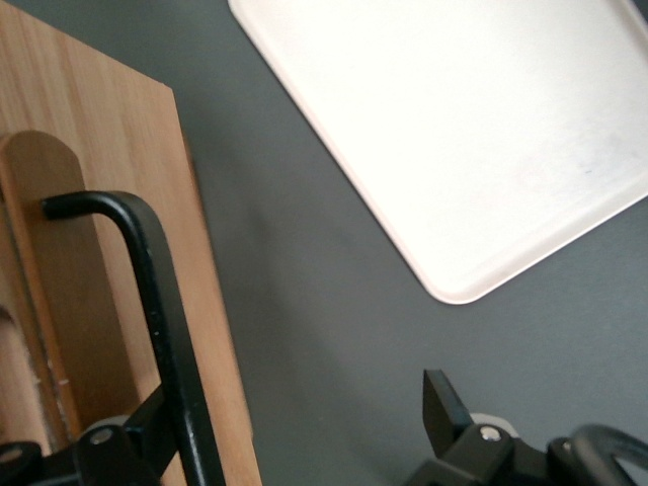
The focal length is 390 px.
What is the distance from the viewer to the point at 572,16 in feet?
1.079

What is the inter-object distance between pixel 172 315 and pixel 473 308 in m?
0.325

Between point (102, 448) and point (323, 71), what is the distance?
0.345m

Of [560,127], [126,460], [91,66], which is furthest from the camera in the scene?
[560,127]

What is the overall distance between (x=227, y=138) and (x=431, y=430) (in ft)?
1.108

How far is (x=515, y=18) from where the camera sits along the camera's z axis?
33.5 cm

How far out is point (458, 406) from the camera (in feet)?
0.366

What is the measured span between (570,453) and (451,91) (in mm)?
327

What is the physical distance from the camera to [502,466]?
86 mm

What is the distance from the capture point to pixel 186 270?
21.9 cm

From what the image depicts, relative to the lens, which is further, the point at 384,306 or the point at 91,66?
the point at 384,306

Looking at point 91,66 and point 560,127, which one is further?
point 560,127

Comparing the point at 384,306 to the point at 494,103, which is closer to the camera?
the point at 494,103

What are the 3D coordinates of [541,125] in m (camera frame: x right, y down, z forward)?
(0.189, -0.106, 0.345)

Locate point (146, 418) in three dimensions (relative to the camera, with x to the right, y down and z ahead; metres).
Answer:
(-0.052, 0.050, 0.109)

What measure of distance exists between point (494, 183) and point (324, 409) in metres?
0.289

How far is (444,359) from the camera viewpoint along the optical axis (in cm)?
39.3

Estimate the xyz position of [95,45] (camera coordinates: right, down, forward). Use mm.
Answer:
(-235, -201, 390)

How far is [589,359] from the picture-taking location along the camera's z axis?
1.227 feet

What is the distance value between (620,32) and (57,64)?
1.337ft

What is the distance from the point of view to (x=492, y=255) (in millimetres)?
369

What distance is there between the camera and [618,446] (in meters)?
0.103

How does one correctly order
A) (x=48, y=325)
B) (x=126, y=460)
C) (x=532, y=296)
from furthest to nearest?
(x=532, y=296) > (x=48, y=325) > (x=126, y=460)
